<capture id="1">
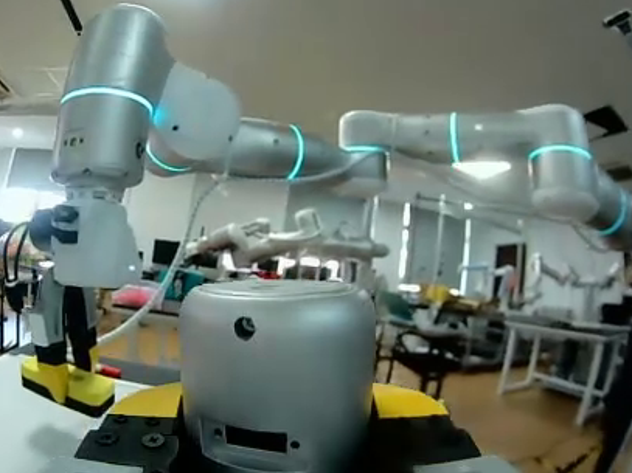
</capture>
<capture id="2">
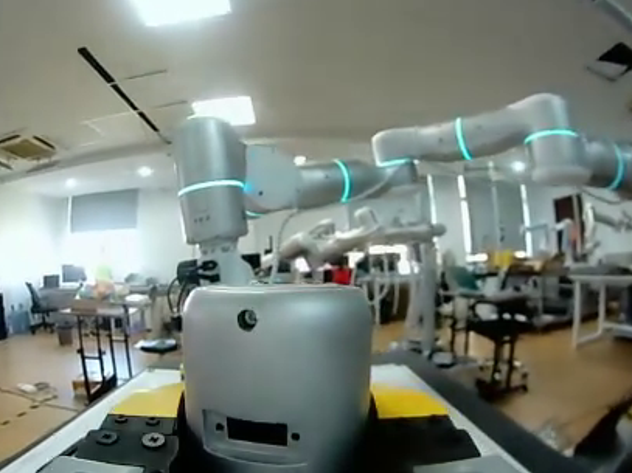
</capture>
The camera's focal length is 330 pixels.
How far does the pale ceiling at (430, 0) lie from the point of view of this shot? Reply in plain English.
That's 1.71 m.
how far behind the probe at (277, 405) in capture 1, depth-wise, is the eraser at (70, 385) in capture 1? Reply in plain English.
0.17 m behind.
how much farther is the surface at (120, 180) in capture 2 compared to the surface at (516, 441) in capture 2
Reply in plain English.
Estimated 4.15 m.
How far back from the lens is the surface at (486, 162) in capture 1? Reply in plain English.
Approximately 0.53 m.
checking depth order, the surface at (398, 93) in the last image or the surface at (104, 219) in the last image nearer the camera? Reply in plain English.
Closer: the surface at (398, 93) in the last image
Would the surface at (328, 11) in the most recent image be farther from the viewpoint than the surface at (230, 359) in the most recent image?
Yes
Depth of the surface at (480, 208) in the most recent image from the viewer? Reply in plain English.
4.62 m, roughly.
